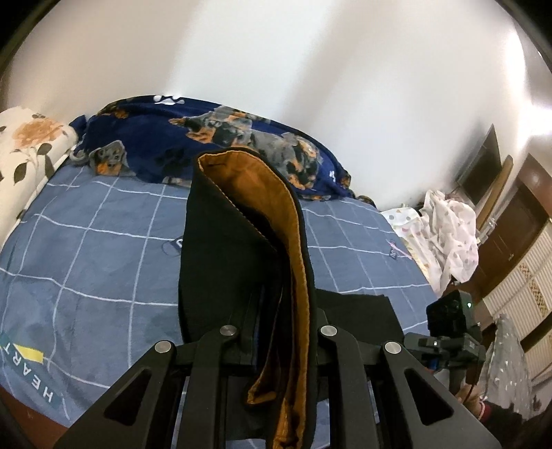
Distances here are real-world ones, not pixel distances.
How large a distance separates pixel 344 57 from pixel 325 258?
624mm

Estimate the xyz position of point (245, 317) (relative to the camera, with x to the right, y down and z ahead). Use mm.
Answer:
(-13, 35, 85)

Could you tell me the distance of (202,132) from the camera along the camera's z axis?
432 mm

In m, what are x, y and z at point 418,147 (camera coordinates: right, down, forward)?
(0.715, -0.432, 0.831)

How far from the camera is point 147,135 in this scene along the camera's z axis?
1.228ft

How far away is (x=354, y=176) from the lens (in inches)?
33.98

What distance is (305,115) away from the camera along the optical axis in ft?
2.006

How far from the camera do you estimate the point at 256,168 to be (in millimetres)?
113

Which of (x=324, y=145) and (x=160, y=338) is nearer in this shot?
(x=160, y=338)

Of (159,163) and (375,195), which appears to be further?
(375,195)

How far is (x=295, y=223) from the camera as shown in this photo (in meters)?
0.098

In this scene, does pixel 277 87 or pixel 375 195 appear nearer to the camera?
pixel 277 87

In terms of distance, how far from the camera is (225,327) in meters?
0.078

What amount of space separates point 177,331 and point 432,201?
4.516 feet

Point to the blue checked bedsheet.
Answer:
(86, 263)

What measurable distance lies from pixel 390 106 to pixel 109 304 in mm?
1002

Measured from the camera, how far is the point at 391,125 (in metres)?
0.709

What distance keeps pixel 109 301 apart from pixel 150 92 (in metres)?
0.535
